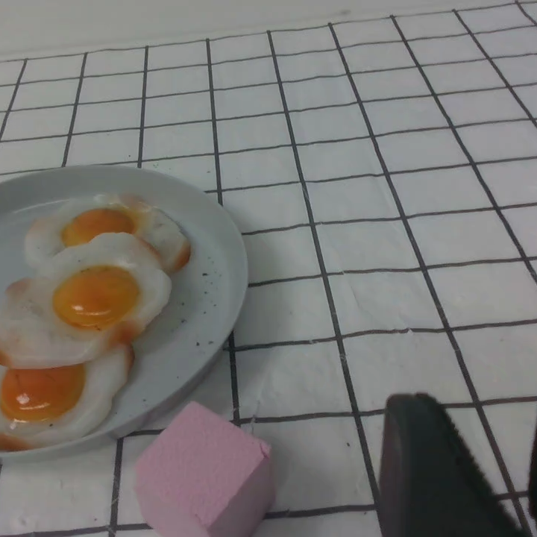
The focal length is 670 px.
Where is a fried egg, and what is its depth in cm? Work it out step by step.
Pixel: (106, 213)
Endpoints: (29, 230), (184, 234)
Size in the image = √((184 − 29)² + (234 − 230)²) = 155 px
True size ≈ 8.4 cm
Distance = focal length × true size ÷ size in the image = 670 × 8.4 ÷ 155 = 36.3 cm
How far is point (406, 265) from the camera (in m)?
0.328
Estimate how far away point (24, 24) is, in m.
0.527
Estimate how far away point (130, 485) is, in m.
0.256
